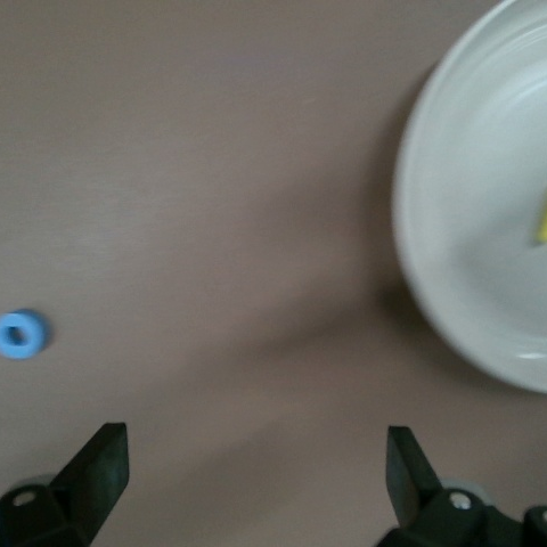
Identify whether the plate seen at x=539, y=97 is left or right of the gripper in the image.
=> Right.
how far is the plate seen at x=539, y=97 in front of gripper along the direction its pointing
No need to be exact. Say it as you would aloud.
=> Six centimetres.
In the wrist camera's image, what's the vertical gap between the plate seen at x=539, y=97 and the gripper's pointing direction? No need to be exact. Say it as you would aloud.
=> Up fourteen centimetres.
